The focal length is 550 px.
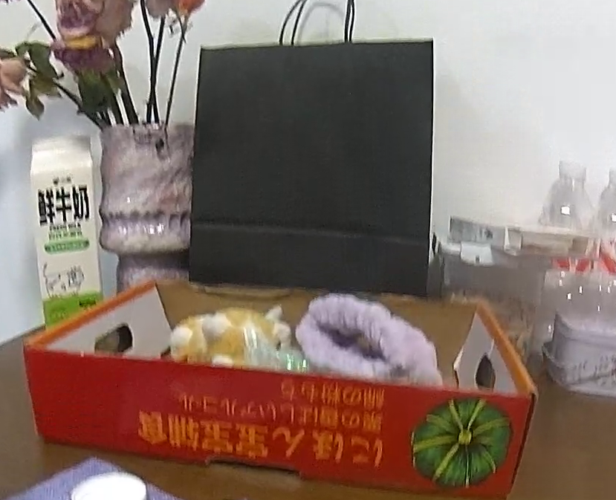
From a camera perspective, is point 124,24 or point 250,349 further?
point 124,24

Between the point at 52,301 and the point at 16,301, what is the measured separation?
28.7cm

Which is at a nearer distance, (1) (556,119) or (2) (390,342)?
(2) (390,342)

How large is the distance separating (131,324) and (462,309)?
310 mm

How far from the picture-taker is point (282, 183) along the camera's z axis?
0.575m

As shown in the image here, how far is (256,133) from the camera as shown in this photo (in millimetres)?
577

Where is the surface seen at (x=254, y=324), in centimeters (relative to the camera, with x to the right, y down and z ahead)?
(-4.0, 5.5, 40.8)

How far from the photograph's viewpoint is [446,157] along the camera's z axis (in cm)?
64.0

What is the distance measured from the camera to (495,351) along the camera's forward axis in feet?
1.331

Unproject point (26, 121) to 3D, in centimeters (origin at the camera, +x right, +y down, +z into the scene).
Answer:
(-42.1, -22.2, 76.6)

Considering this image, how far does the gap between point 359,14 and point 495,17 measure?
0.536ft

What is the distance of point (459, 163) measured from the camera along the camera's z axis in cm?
63.8

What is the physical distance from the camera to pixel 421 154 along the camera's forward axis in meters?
0.527

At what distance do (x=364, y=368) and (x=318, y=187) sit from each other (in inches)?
10.70

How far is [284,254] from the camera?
580mm

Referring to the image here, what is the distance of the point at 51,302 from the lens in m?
0.589

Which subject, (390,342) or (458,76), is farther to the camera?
(458,76)

